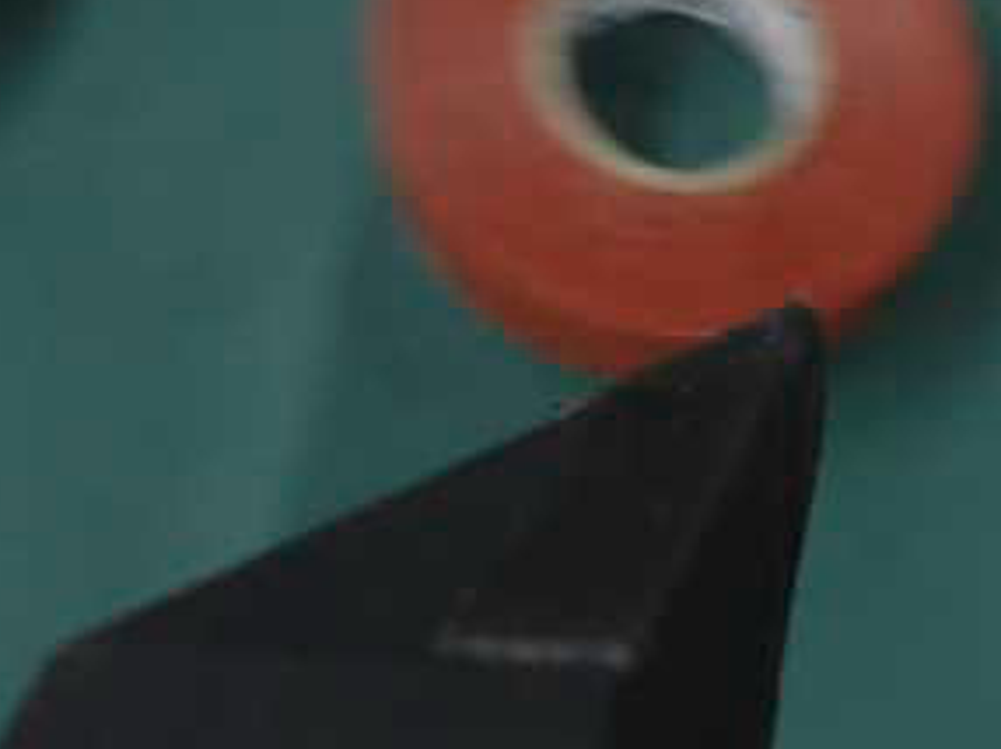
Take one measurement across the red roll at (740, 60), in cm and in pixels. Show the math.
True size ≈ 7.4 cm
Opposite edges: (379, 124), (969, 21)
Size in the image = √((969 - 379)² + (124 - 21)²) = 599 px
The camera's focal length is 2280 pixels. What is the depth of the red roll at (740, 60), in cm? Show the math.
Distance from the camera = focal length · true size / size in the image = 2280 · 7.4 / 599 = 28.2 cm
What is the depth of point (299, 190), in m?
0.286
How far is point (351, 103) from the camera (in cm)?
29.2
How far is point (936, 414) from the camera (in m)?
0.288
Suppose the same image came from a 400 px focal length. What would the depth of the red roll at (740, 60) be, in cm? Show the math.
Distance from the camera = focal length · true size / size in the image = 400 · 7.4 / 599 = 4.9 cm
